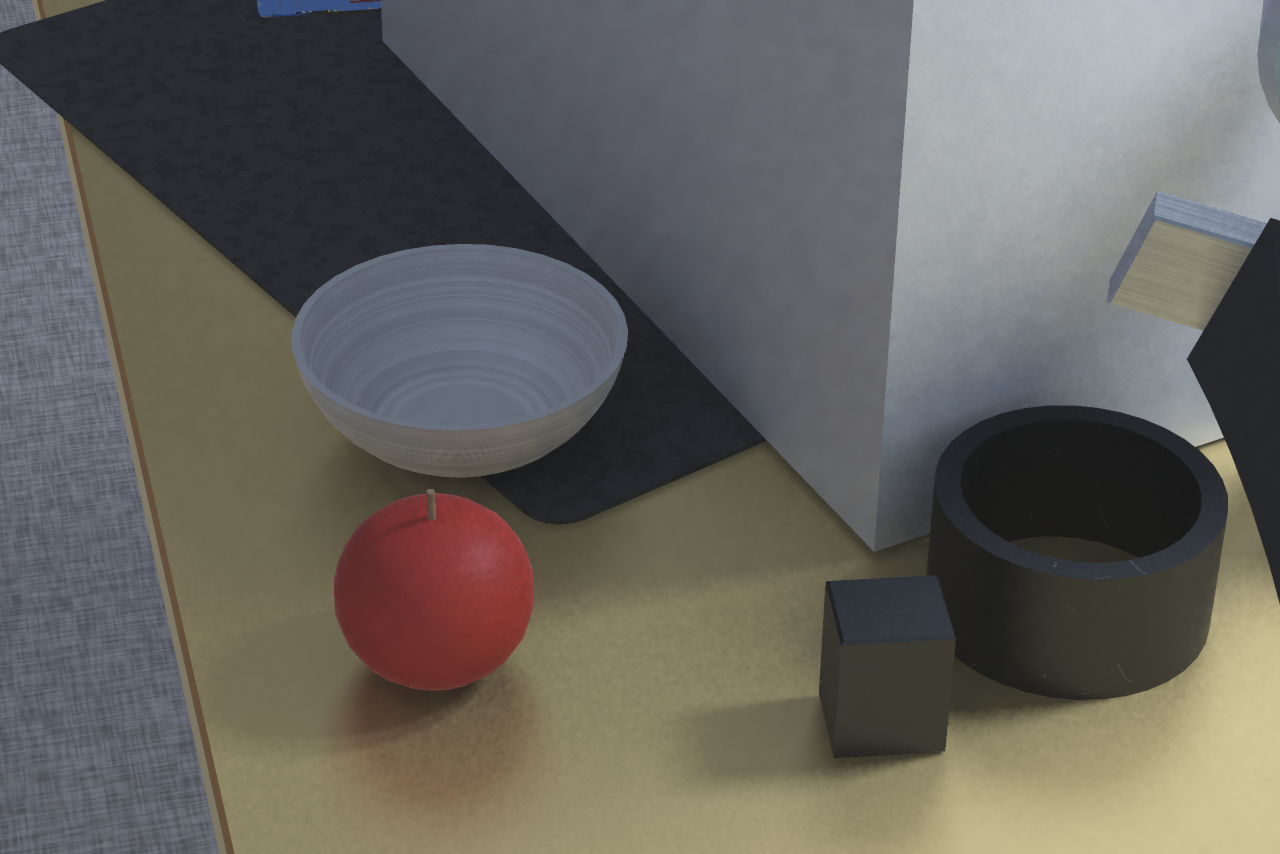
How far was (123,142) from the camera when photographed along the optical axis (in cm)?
121.7

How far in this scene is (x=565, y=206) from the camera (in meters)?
1.160

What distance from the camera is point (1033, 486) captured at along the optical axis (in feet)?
3.285

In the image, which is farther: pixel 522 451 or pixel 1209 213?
pixel 522 451

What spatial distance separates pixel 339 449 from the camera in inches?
41.36

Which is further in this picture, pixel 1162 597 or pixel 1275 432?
pixel 1162 597

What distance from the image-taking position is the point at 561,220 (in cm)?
116.7

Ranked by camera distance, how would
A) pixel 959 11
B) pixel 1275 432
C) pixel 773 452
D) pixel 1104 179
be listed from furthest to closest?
pixel 773 452 → pixel 1104 179 → pixel 959 11 → pixel 1275 432

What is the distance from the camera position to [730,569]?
99.8 centimetres

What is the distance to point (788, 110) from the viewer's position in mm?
974

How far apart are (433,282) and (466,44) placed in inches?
6.37

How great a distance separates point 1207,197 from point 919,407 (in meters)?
0.119

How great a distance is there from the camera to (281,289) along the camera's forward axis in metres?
1.130

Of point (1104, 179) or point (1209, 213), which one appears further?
point (1104, 179)

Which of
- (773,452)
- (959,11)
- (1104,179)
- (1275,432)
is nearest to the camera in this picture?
(1275,432)

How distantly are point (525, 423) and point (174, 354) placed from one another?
0.171m

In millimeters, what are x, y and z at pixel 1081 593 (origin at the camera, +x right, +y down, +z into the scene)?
(135, 51, 922)

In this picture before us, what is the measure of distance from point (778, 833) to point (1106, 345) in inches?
8.52

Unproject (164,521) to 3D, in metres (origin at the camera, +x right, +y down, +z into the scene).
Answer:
(-0.160, 0.032, 1.016)

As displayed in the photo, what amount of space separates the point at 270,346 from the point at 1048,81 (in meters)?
0.322

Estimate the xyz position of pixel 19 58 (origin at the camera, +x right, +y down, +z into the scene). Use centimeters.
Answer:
(-26.2, -15.5, 127.3)

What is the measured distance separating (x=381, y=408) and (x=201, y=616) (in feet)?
0.393

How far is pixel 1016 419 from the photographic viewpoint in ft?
3.238
